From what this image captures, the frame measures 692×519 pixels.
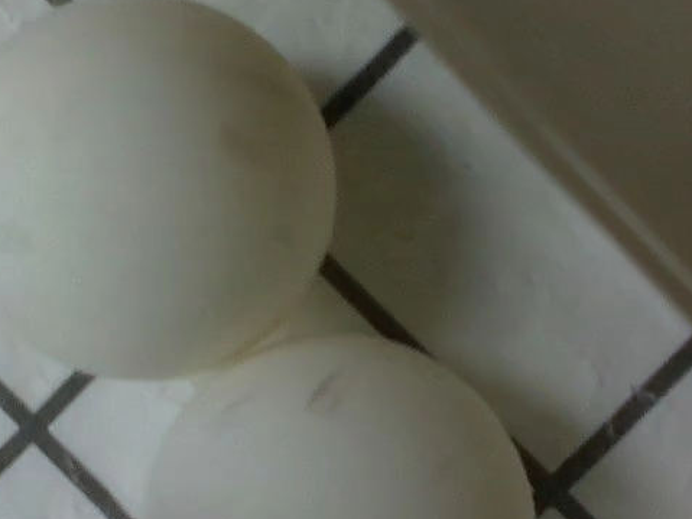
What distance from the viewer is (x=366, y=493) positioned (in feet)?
0.395

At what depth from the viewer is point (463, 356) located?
0.152m

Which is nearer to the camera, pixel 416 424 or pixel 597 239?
pixel 416 424

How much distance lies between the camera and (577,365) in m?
0.150

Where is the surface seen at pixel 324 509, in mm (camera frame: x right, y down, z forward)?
(-2, 23, 120)

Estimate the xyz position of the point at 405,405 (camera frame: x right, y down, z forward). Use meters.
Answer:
(0.006, 0.014, 0.126)

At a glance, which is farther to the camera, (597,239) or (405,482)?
(597,239)

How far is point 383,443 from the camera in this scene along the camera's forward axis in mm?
123

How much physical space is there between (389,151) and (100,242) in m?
0.043

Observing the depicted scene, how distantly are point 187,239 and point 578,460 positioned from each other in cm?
5.6

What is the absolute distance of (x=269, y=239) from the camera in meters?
0.126

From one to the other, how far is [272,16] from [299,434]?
2.20 inches

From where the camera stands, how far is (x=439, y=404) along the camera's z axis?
0.419 feet

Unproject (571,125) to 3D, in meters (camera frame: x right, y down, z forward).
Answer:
(0.011, -0.006, 0.063)

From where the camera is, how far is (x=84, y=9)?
5.12 inches

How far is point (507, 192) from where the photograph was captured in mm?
152

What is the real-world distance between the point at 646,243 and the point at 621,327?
0.089 m

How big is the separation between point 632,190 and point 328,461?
65mm

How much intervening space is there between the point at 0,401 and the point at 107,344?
0.125 feet

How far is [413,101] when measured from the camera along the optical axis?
15.3 cm
